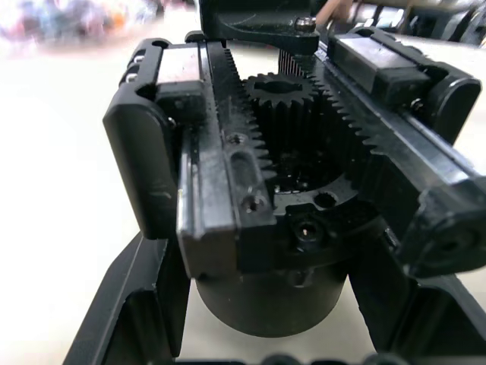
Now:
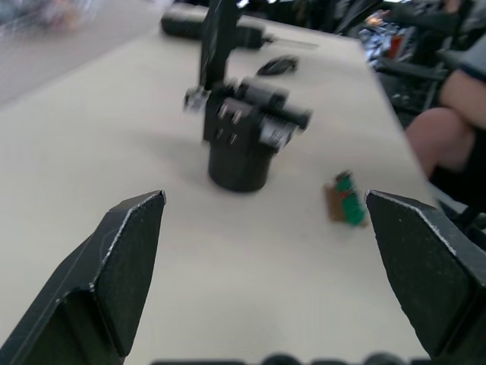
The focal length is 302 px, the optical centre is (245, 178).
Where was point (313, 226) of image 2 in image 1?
out of view
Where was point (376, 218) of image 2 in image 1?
on the gripper
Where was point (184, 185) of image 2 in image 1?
hidden
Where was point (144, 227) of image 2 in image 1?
on the gripper
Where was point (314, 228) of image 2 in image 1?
out of view
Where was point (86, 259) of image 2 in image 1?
on the gripper
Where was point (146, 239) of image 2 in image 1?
on the gripper
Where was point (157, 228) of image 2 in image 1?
on the gripper
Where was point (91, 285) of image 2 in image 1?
on the gripper
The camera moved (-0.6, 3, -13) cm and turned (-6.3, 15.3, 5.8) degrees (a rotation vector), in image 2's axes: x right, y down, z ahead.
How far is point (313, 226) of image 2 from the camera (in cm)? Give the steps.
In image 1: out of view, so can't triangulate
Depth ≈ 21.0 cm
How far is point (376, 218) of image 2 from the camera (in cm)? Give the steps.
In image 1: it moves with the camera, so can't triangulate
Depth ≈ 9.5 cm
